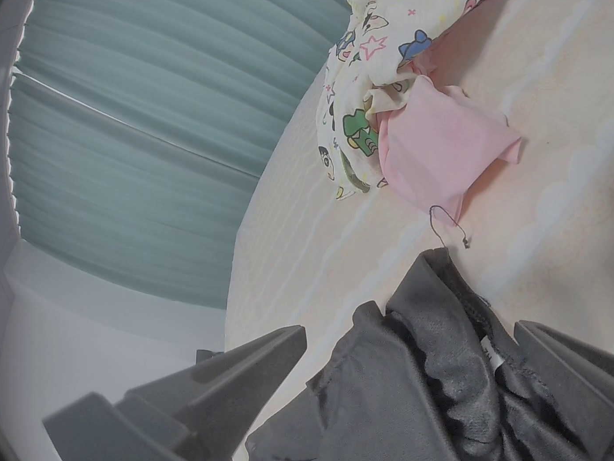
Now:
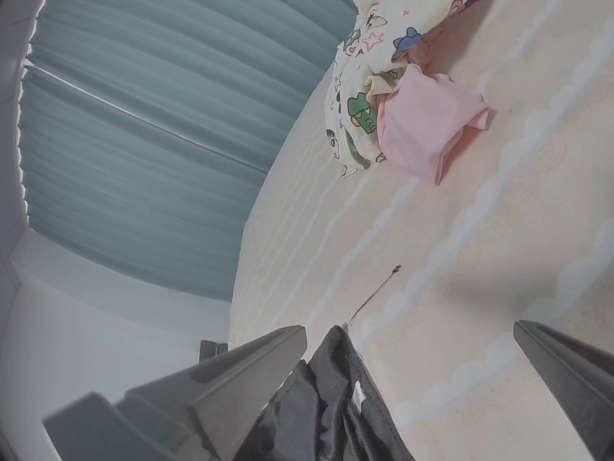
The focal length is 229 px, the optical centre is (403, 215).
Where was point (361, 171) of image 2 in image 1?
[360, 195]
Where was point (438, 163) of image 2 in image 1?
[458, 202]
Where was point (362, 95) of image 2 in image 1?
[360, 112]
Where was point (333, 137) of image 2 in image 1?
[326, 156]
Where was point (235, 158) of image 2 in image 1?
[226, 165]
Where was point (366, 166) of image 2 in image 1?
[365, 191]
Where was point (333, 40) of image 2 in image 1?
[325, 42]
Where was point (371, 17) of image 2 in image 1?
[369, 17]
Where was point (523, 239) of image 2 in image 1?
[565, 310]
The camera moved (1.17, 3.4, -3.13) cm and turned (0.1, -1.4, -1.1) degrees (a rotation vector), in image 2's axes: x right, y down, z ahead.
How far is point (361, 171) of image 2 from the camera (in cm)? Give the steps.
Match in image 1: (360, 195)
Lens distortion: small
With the camera's turn undone = (360, 195) rotated by (-0.1, 1.4, 1.1) degrees = (366, 195)
Shift in y = 195 - 171 = 24 px
Pixels from centre = 195 - 215 = -20 px
Depth = (focal length · move down - pixels from centre · move ahead) / shift = (229 · 3.4 - (-20) · (-3.13)) / 24 = (778.6 - 62.6) / 24 = 716 / 24 = 29.8 cm
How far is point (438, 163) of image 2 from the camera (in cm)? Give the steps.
Match in image 1: (458, 202)
Lens distortion: small
With the camera's turn undone = (458, 202) rotated by (-0.1, 1.4, 1.1) degrees = (464, 203)
Shift in y = 203 - 163 = 40 px
Pixels from centre = 203 - 215 = -12 px
Depth = (focal length · move down - pixels from centre · move ahead) / shift = (229 · 3.4 - (-12) · (-3.13)) / 40 = (778.6 - 37.56) / 40 = 741.04 / 40 = 18.5 cm
